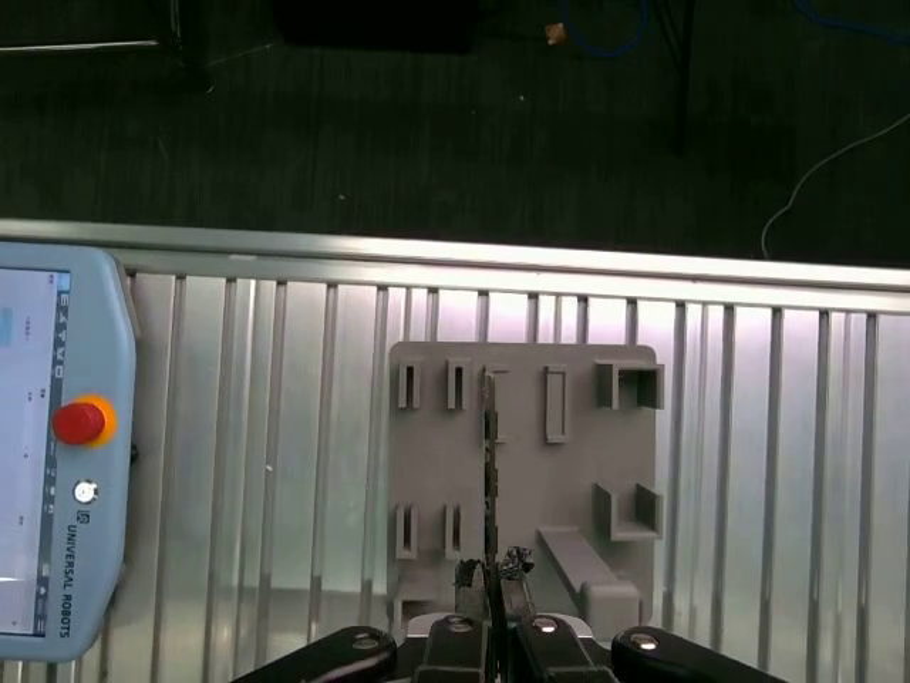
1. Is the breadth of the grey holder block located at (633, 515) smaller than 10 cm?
yep
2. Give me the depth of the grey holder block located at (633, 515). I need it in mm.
Close to 432 mm.
